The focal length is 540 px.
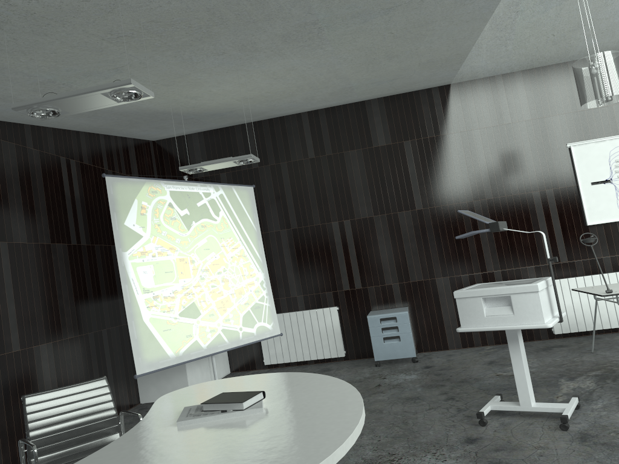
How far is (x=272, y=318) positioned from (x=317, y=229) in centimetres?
136

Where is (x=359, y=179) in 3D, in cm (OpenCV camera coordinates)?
(64, -67, 684)

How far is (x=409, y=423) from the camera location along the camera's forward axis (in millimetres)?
3937

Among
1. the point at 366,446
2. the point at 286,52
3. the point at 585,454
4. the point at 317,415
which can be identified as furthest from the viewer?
the point at 286,52

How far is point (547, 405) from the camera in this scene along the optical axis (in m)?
3.64

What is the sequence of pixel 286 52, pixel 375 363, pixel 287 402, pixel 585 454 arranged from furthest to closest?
1. pixel 375 363
2. pixel 286 52
3. pixel 585 454
4. pixel 287 402

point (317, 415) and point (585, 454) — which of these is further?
point (585, 454)

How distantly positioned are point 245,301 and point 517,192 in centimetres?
349

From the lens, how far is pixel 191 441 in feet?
5.43

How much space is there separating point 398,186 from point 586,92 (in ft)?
8.80

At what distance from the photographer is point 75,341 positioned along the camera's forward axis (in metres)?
5.00

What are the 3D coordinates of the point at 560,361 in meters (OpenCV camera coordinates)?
(2.43, 1.25, 5.18)

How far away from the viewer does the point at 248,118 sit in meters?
6.83

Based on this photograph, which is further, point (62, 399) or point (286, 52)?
point (286, 52)

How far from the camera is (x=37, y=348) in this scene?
450 centimetres

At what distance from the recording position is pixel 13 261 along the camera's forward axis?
439cm

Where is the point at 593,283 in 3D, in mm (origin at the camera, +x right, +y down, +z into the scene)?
(3284, 598, 6202)

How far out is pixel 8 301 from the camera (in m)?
4.27

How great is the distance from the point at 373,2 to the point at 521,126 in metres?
4.05

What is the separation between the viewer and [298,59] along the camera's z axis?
417cm

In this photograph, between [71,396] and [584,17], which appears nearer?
[71,396]

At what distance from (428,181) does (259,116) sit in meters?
2.28

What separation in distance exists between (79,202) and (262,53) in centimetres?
275
